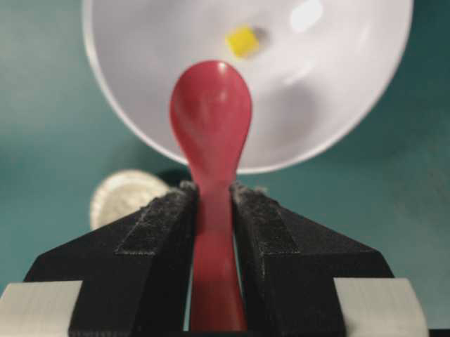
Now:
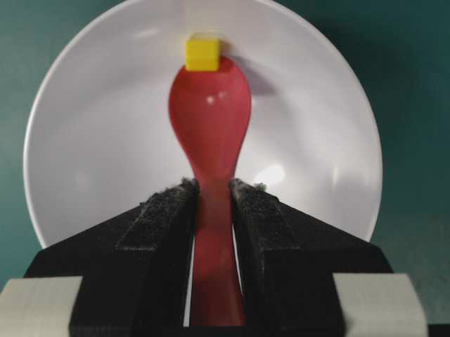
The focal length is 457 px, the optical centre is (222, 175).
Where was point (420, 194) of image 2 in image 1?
[448, 31]
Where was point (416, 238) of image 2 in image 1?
[440, 75]
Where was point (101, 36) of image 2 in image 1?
out of view
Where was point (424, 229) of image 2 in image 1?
[449, 67]
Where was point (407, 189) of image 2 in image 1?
[435, 26]
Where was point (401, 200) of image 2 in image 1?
[428, 37]
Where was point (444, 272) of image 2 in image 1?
out of view
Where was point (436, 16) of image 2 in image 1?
out of view
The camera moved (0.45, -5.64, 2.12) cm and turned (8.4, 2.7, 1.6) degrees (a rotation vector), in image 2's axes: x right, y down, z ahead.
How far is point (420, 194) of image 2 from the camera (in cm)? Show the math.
Match in image 1: (448, 31)
Lens distortion: small
With the camera's turn undone = (448, 31) rotated by (-8.4, -2.7, -1.6) degrees = (412, 99)
Shift in y = 99 - 194 = -95 px
Pixels from centre = 99 - 175 = -76 px
Depth = (focal length * move down - pixels from centre * move ahead) / shift = (457 * (-5.64) - (-76) * 2.12) / (-95) = (-2577.48 - (-161.12)) / (-95) = -2416.36 / (-95) = 25.4 cm
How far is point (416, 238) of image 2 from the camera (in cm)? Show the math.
Match in image 1: (440, 75)
Lens distortion: small
With the camera's turn undone = (440, 75) rotated by (-8.4, -2.7, -1.6) degrees = (408, 139)
Shift in y = 139 - 238 = -99 px
Pixels from centre = 139 - 175 = -36 px
Depth = (focal length * move down - pixels from centre * move ahead) / shift = (457 * (-5.64) - (-36) * 2.12) / (-99) = (-2577.48 - (-76.32)) / (-99) = -2501.16 / (-99) = 25.3 cm
